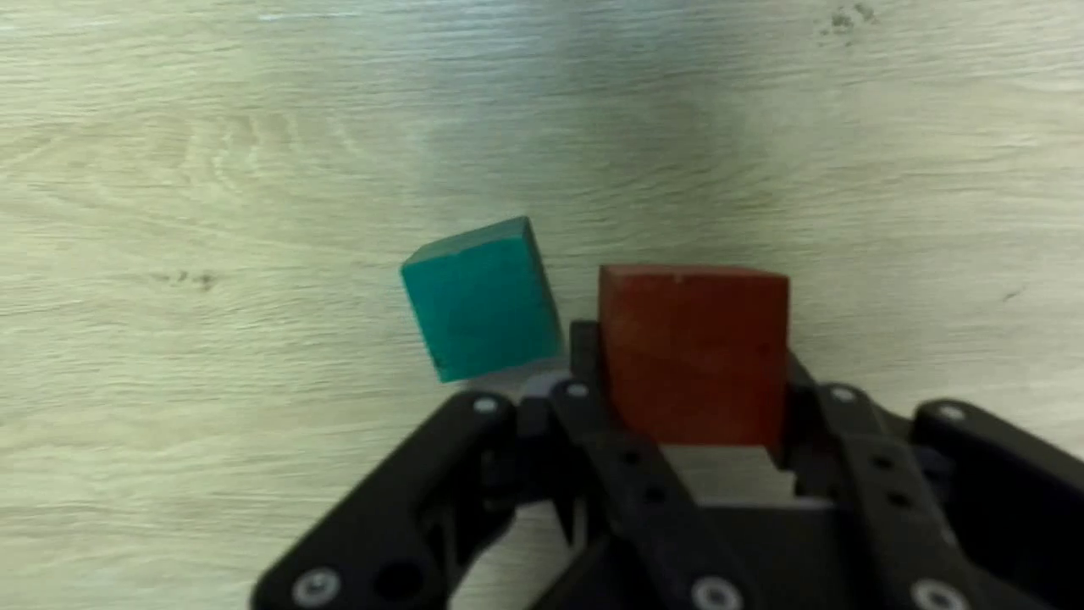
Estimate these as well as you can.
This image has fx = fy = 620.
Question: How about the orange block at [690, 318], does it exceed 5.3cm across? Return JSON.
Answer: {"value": false}

